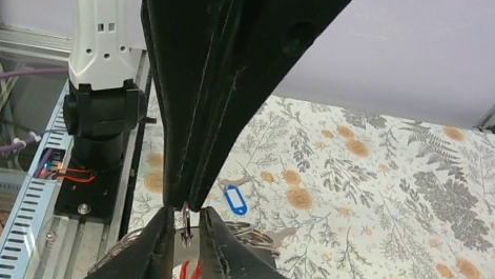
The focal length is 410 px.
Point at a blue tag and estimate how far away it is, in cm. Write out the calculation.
Position in the image: (233, 196)
Edge pixels: (228, 185), (242, 214)
Size in pixels = sqrt((242 - 228)^2 + (214 - 185)^2) = 32 px
Real size ≈ 4.6 cm
Depth = focal length * real size / size in pixels = 410 * 4.6 / 32 = 58.9 cm
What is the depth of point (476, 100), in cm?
83.3
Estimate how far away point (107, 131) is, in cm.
47.1
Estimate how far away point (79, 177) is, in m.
0.53
